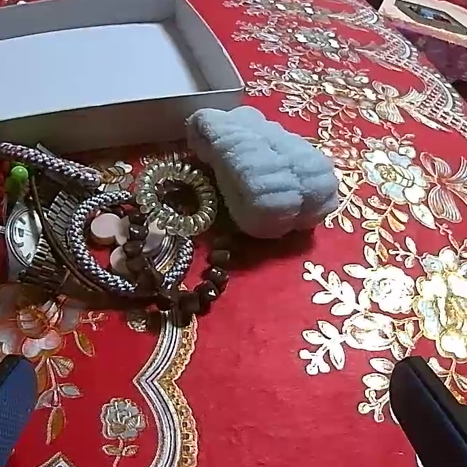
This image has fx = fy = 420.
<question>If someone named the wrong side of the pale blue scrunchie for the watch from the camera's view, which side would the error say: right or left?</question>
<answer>right</answer>
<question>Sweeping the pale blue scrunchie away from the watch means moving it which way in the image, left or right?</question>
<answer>right</answer>
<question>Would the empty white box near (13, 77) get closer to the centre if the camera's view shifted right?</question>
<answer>no</answer>
